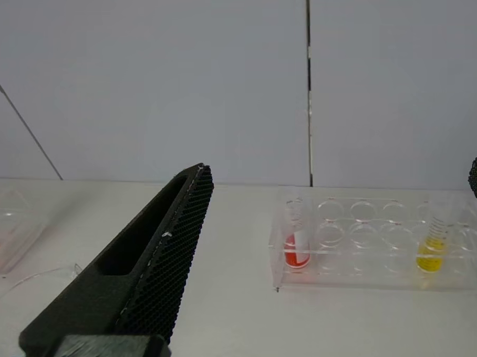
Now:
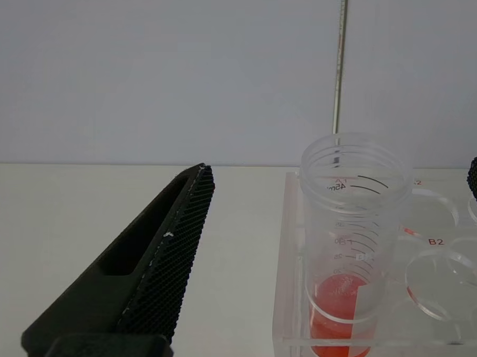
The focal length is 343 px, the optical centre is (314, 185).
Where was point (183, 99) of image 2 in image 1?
[232, 152]
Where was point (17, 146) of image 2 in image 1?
[145, 173]
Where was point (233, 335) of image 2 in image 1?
[255, 262]
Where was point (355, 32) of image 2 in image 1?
[315, 124]
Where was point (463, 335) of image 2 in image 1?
[350, 263]
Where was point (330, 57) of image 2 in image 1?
[304, 134]
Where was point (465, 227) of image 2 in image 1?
[369, 219]
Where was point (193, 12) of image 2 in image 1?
[239, 116]
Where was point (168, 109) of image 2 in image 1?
[224, 156]
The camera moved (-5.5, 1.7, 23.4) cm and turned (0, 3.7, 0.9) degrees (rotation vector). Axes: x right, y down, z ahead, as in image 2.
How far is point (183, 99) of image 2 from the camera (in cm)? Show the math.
In image 1: (232, 152)
Lens distortion: small
Without the rotation = (232, 152) rotated by (0, -3.7, -0.9) degrees = (208, 153)
Disparity in y = 153 - 99 = 54 px
Pixels from centre = 153 - 185 = -32 px
Depth = (focal length * move down - pixels from centre * move ahead) / disparity = (343 * 1.7 - (-32) * 23.4) / 54 = (583.1 - (-748.8)) / 54 = 1331.9 / 54 = 24.7 cm
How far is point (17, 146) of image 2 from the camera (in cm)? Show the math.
In image 1: (145, 173)
Lens distortion: small
Without the rotation = (145, 173) rotated by (0, -3.7, -0.9) degrees = (116, 176)
Disparity in x = 116 - 17 = 99 px
Pixels from centre = 116 - 314 = -198 px
Depth = (focal length * move right - pixels from centre * move ahead) / disparity = (343 * (-5.5) - (-198) * 23.4) / 99 = (-1886.5 - (-4633.2)) / 99 = 2746.7 / 99 = 27.7 cm
